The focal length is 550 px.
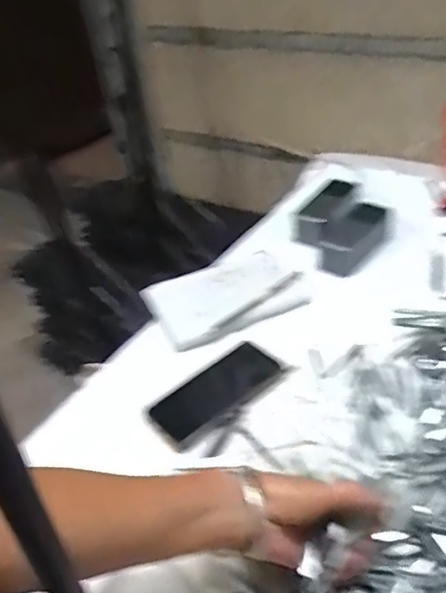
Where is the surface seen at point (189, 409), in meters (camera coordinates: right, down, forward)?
(-0.038, 0.126, 0.610)

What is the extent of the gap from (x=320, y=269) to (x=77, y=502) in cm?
52.4

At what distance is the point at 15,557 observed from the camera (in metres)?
0.30

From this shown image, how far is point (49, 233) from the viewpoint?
1785 mm

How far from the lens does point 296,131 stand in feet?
4.42

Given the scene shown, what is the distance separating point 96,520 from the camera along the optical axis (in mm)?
357

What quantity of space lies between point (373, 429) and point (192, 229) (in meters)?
0.83

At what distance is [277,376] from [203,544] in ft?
0.90

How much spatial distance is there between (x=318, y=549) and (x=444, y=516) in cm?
13.3

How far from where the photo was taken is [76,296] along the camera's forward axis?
1.30m

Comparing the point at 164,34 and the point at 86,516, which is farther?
the point at 164,34

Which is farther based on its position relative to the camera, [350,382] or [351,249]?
[351,249]

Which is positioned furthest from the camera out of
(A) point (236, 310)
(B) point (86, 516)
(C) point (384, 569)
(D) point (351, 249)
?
(D) point (351, 249)

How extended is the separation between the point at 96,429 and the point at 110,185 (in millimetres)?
1019

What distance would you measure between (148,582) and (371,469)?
235 mm

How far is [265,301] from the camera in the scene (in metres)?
0.73

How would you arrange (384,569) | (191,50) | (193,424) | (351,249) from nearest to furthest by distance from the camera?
1. (384,569)
2. (193,424)
3. (351,249)
4. (191,50)

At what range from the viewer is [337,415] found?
1.954 ft

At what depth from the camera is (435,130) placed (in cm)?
101.1

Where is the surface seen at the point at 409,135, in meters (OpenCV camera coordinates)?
(0.350, -0.301, 1.022)

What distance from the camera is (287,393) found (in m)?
0.63

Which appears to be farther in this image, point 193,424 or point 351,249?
point 351,249

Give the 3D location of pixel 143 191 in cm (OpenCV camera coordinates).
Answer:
(-22.3, -29.6, 154.1)
